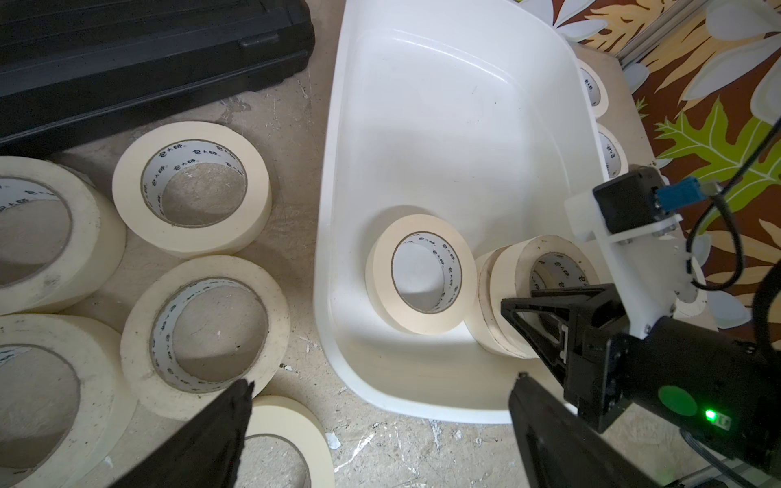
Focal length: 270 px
1. Between the black case near [107, 65] and the masking tape roll near [424, 231], which sits farther from the robot's fingertips?
black case
2. Pick the art tape roll near [183, 144] as your reference: is the masking tape roll near [424, 231] to the left or to the right in the frame?
right
3. moving the gripper 470mm forward: do the fingertips end up short of the art tape roll near [183, 144]? (yes/no)
no
